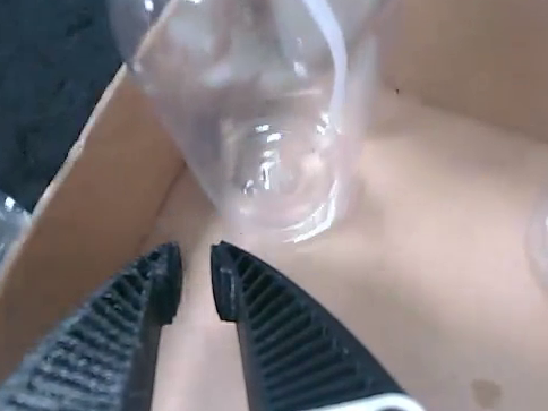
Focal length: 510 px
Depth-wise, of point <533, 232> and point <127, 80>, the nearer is point <127, 80>.
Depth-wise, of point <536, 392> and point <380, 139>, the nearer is point <536, 392>.
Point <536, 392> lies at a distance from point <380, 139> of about 0.076 metres.
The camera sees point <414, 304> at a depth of 0.142 metres.
